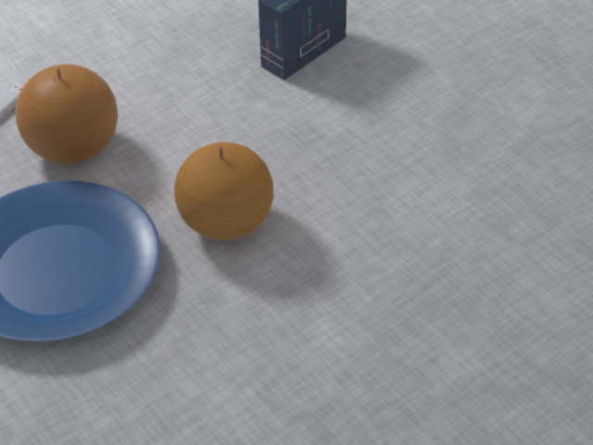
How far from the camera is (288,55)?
1058 mm

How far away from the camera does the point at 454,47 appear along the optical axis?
1.10m

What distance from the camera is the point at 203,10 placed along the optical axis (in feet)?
3.75

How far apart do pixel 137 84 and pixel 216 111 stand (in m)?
0.08

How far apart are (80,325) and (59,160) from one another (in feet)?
0.55

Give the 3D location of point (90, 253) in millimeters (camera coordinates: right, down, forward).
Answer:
(-157, 24, 933)

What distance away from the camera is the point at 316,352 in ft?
2.86

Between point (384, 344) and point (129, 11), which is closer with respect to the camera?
point (384, 344)

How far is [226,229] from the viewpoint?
909 millimetres

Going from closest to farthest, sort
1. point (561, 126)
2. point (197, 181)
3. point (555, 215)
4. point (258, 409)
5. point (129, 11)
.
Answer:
1. point (258, 409)
2. point (197, 181)
3. point (555, 215)
4. point (561, 126)
5. point (129, 11)

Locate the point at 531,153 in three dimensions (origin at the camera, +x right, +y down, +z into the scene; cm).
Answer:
(19.4, -5.7, 100.7)

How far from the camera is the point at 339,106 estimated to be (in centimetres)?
105.0

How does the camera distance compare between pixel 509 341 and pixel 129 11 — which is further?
pixel 129 11

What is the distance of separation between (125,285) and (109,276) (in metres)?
0.02

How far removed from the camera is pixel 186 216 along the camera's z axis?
91.5 cm

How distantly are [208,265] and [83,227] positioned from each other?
0.10 metres

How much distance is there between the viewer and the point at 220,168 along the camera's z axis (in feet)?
2.96
